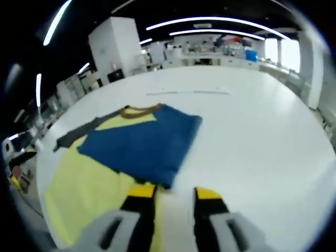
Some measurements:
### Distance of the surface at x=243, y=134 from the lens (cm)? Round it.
~17 cm.

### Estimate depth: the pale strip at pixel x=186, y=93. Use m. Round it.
~0.34 m.

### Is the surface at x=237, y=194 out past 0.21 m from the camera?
Nope.

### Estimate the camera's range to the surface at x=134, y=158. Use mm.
~169 mm.

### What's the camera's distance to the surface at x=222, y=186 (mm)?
~118 mm.

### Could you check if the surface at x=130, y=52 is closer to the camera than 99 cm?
Nope.

